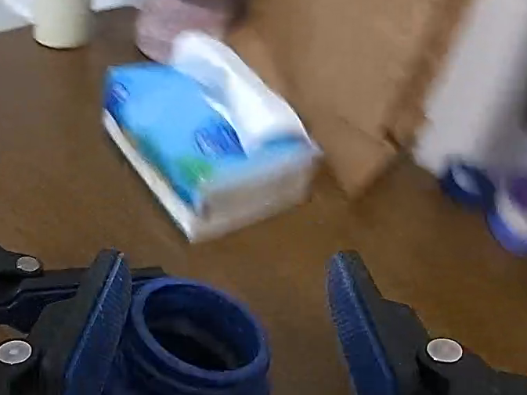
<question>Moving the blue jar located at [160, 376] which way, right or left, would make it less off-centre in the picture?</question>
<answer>right</answer>
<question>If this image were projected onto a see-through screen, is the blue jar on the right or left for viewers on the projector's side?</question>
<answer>left</answer>
